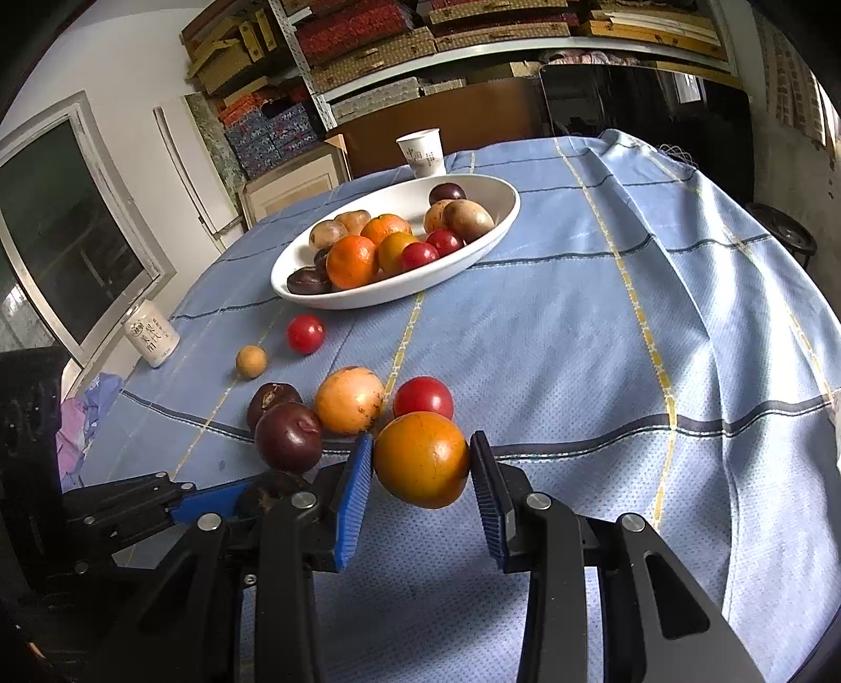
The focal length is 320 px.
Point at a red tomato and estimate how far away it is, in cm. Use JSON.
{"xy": [427, 394], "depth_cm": 15.3}
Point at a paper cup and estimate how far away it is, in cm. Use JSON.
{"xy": [421, 148], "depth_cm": 43.8}
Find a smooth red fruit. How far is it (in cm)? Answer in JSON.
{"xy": [305, 333], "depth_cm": 22.9}
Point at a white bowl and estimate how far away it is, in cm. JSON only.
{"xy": [407, 200], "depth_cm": 38.2}
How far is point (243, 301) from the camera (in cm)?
37.5
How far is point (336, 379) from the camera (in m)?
0.17
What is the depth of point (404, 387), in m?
0.16
